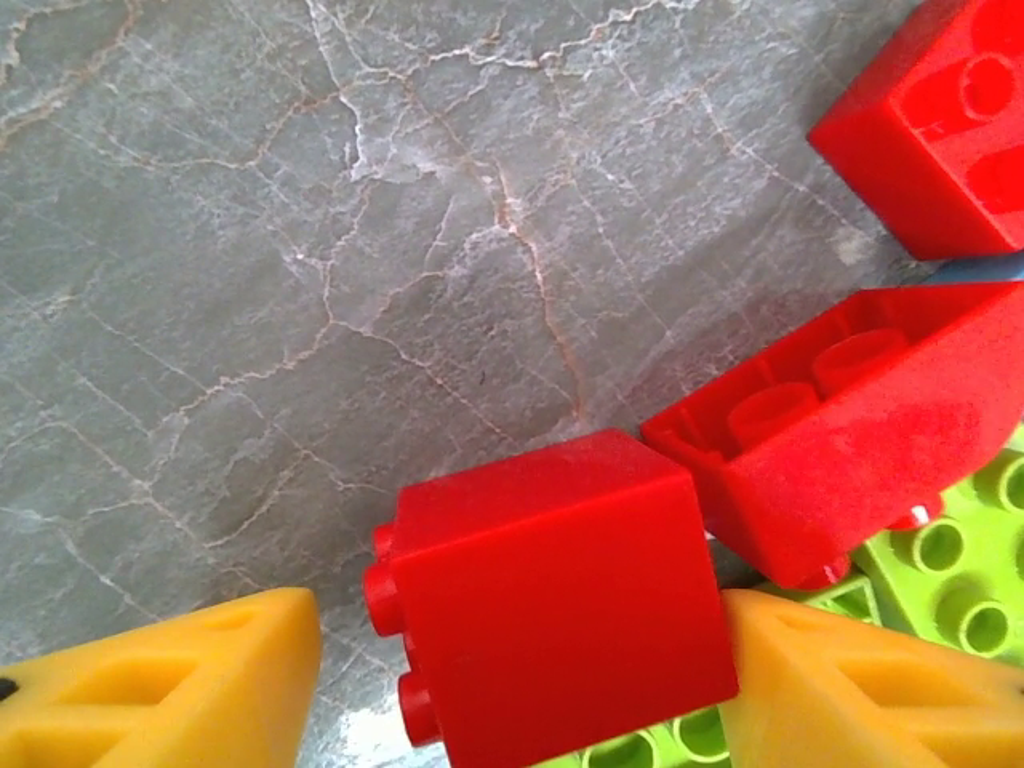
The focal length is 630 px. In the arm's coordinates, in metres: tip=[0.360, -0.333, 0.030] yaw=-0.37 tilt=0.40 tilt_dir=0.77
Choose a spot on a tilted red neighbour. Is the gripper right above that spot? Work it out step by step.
Tilted red neighbour: at (832, 416)
Going straight down, the gripper lands at: (512, 618)
Gap right in the picture ≈ 0.039 m
Gap up in the picture ≈ 0.030 m
Picture right, in the arm's axes = (cos(yaw), sin(yaw)) = (cos(-0.37), sin(-0.37)) = (0.932, -0.362)
Picture up, in the arm's axes = (-sin(yaw), cos(yaw)) = (0.362, 0.932)
Move = gap right × picture right + gap up × picture up = 0.039 × (0.932, -0.362) + 0.030 × (0.362, 0.932) = (0.047, 0.014) m
Target = tip + move = (0.360, -0.333) + (0.047, 0.014) = (0.407, -0.319) m
Distance to move = √(0.047² + 0.014²) = 0.049 m
Lined up (within 0.02 m)? 0.049 ≥ 0.02, so no
